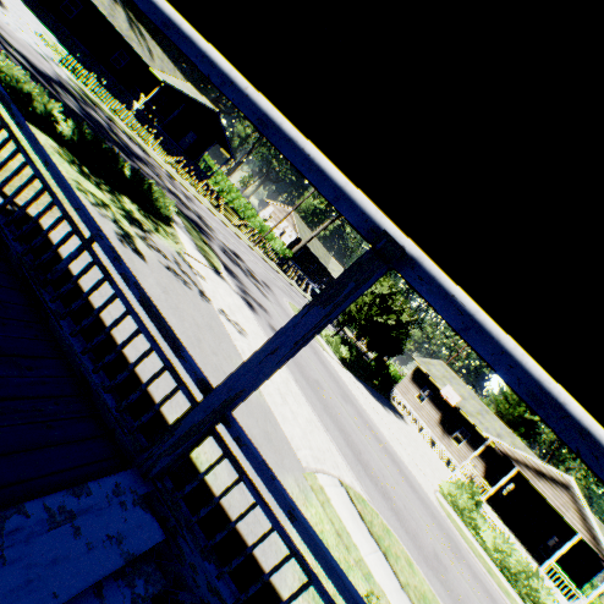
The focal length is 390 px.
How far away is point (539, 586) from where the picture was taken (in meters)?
18.1

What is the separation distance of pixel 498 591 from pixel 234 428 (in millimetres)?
18896

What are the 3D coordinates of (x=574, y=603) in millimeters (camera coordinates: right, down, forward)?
(17636, 19503, 24103)

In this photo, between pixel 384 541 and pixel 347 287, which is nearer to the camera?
pixel 347 287

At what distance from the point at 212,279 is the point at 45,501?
13.6 meters

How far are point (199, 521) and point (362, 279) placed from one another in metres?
4.32

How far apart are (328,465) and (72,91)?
78.7 feet

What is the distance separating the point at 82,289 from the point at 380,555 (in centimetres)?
880

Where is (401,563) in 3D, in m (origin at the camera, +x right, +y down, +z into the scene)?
(2.57, 6.66, 9.90)

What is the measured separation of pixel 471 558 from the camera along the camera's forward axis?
55.1ft

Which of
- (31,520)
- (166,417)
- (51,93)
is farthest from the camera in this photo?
(51,93)

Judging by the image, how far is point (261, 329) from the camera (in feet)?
54.7

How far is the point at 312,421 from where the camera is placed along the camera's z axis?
12930 mm

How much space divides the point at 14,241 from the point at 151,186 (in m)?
11.9

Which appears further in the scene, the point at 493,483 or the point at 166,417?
the point at 493,483

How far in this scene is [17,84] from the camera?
1246 cm

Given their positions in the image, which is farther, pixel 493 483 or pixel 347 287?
pixel 493 483

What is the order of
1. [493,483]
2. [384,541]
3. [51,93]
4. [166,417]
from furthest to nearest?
[493,483] > [51,93] > [384,541] > [166,417]

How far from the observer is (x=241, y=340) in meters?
13.4

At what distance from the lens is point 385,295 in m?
29.2

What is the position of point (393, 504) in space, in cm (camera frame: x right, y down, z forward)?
(317, 695, 1333)

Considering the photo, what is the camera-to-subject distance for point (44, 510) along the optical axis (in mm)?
2968

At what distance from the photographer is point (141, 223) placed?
46.9 ft
